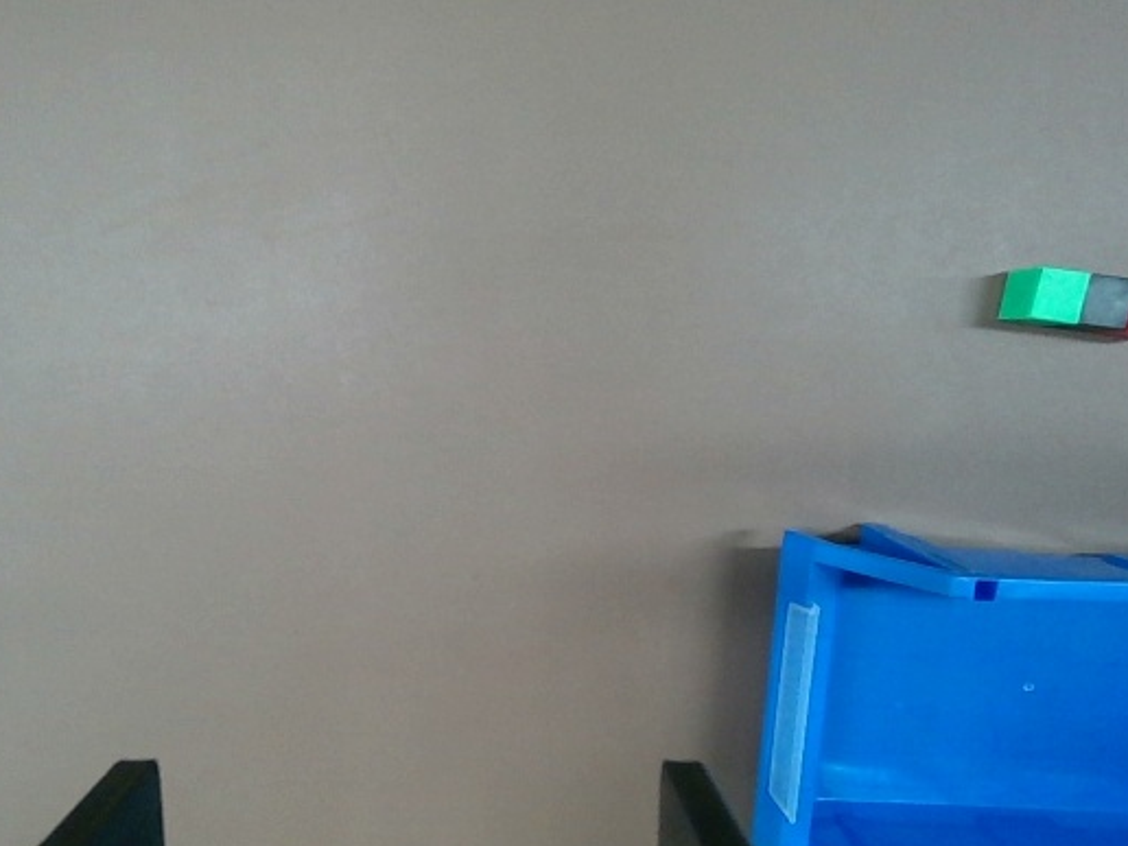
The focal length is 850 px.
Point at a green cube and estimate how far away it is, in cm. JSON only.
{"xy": [1039, 296], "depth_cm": 55.0}
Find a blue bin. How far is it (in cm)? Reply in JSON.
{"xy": [962, 737], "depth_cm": 64.7}
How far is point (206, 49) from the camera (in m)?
0.579
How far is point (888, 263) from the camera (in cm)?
59.2
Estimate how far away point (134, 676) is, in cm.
66.0
